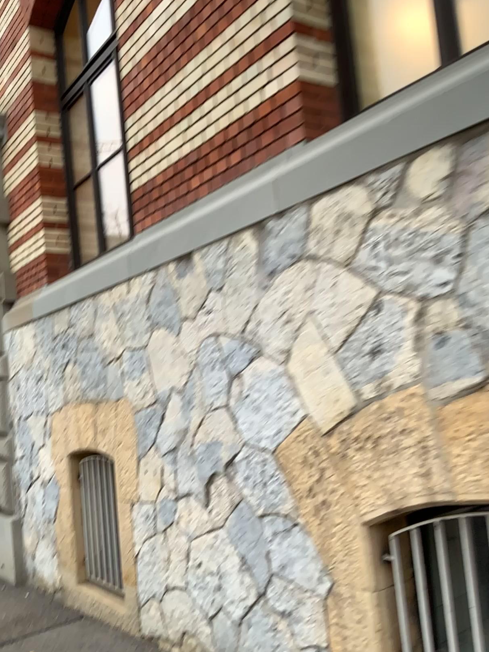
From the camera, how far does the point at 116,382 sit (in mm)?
4434

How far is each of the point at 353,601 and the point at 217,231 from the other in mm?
1841

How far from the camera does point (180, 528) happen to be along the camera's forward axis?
3.71m

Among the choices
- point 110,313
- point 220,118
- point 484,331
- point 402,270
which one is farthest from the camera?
point 110,313

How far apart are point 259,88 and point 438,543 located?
7.26 feet

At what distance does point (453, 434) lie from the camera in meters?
2.17

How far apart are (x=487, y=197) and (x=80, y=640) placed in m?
3.64

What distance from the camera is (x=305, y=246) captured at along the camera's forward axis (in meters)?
2.76

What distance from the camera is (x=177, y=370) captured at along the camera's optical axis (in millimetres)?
3671

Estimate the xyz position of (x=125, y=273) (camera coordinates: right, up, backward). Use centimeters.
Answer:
(-78, 34, -421)

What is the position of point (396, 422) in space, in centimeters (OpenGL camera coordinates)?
(56, -35, -238)

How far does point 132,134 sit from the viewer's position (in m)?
4.36

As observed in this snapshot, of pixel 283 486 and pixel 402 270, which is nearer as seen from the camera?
pixel 402 270

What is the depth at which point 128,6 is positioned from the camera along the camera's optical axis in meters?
4.40

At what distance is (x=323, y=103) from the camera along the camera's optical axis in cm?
293

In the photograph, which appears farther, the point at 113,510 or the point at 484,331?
the point at 113,510

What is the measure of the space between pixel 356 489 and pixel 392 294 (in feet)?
2.56

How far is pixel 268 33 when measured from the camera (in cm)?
310

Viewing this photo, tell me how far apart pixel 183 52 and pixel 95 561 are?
3645 mm

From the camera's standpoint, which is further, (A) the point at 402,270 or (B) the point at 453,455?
(A) the point at 402,270

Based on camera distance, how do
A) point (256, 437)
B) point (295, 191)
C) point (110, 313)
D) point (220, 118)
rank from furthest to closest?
point (110, 313)
point (220, 118)
point (256, 437)
point (295, 191)

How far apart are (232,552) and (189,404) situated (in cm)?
82

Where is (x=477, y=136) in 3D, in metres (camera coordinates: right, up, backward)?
(0.75, 0.61, -2.09)
